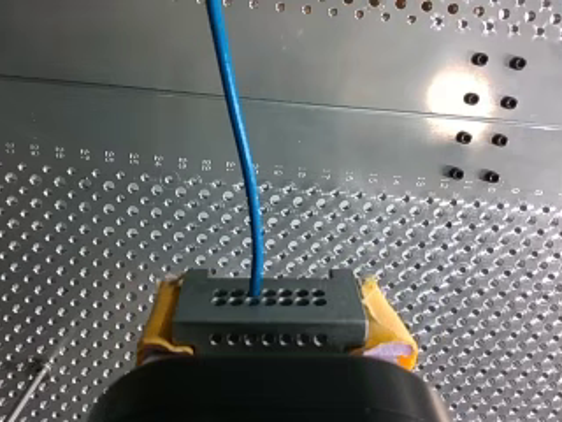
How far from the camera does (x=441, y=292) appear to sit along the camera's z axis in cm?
47.9

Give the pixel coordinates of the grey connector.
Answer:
(271, 305)

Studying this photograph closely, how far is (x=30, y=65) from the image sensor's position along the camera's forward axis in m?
0.408

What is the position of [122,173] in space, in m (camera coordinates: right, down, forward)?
(-0.133, -0.031, 0.437)

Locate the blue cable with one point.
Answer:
(241,132)

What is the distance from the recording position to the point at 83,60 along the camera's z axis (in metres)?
0.409

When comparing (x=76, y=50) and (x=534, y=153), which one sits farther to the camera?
(x=534, y=153)

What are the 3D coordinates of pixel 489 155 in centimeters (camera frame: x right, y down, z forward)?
(17.1, -4.5, 44.6)

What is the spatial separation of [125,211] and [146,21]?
0.153 metres

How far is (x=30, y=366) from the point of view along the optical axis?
48.2 centimetres

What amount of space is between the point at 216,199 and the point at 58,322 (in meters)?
0.186

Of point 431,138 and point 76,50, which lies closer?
point 76,50

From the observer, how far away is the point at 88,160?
0.431 meters

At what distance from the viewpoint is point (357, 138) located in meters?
0.437

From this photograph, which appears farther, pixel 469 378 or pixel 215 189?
pixel 469 378

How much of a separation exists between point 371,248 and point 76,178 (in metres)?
0.258

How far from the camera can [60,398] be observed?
0.492 m

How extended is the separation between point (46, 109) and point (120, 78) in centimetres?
6.5

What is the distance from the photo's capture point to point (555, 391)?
51.3 centimetres
